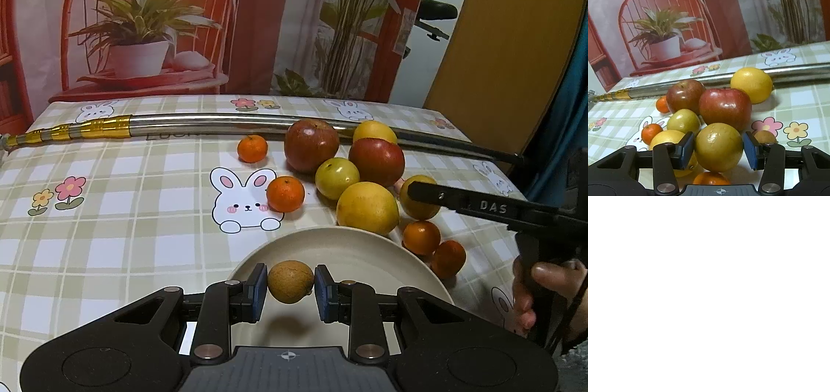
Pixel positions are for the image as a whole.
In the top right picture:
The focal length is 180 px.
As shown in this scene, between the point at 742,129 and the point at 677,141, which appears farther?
the point at 742,129

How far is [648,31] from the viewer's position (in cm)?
67.3

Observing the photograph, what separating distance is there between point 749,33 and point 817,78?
1.338ft

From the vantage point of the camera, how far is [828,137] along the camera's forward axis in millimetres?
167

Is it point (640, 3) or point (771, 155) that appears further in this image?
point (640, 3)

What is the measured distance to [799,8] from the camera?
0.488 meters

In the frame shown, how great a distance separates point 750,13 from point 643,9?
1.368 ft

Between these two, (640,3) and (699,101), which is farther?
(640,3)

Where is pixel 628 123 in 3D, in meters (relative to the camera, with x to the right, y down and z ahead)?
(-0.173, 0.056, 0.356)

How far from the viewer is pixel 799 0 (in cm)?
47.0

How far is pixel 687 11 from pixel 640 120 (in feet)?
1.446

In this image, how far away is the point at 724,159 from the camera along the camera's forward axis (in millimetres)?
125

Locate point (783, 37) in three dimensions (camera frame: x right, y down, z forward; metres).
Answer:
(0.262, -0.216, 0.570)

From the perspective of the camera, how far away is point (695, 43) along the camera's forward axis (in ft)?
2.190

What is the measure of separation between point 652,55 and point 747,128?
632 mm

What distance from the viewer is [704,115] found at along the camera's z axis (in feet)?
0.749

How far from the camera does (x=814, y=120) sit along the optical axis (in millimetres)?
197
